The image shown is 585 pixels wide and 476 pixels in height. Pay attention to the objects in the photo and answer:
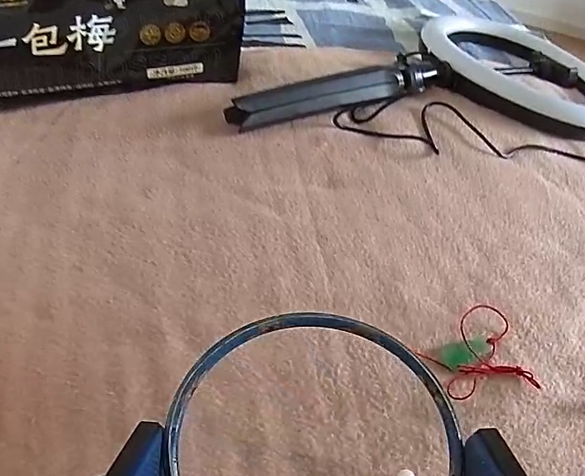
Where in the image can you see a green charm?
(458, 353)

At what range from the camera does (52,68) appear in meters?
0.371

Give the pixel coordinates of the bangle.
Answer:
(312, 457)

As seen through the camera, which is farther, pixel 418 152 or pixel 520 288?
pixel 418 152

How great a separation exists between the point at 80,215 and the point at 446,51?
0.384 m

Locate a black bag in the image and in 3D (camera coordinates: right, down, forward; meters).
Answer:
(108,9), at (-0.148, -0.188, 0.370)

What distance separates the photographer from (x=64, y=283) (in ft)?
0.894

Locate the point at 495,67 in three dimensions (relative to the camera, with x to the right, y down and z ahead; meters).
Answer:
(0.234, -0.206, 0.551)

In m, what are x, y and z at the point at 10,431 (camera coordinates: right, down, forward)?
(-0.138, 0.089, 0.209)

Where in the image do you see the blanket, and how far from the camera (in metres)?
[146, 243], 0.299 metres

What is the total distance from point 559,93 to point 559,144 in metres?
0.116

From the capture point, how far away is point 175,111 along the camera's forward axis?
1.307 feet

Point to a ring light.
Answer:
[529, 76]

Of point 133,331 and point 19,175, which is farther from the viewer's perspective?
point 19,175

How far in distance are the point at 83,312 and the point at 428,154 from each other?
0.279 metres

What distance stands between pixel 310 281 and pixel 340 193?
0.083 meters

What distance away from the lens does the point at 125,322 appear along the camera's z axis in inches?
10.24

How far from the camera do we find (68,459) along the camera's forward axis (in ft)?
0.671

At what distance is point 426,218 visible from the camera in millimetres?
343

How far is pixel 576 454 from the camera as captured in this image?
0.228 metres

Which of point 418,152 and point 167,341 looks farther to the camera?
point 418,152

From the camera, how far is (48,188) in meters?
0.324
